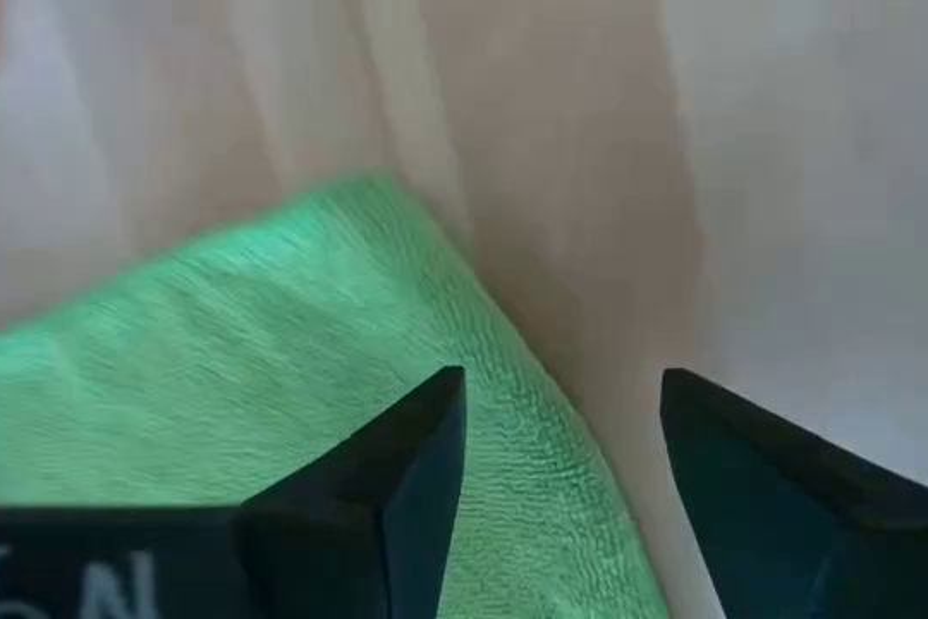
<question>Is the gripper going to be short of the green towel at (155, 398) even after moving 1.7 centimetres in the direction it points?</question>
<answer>Yes</answer>
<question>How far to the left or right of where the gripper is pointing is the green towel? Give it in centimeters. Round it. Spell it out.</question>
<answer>Left eleven centimetres</answer>
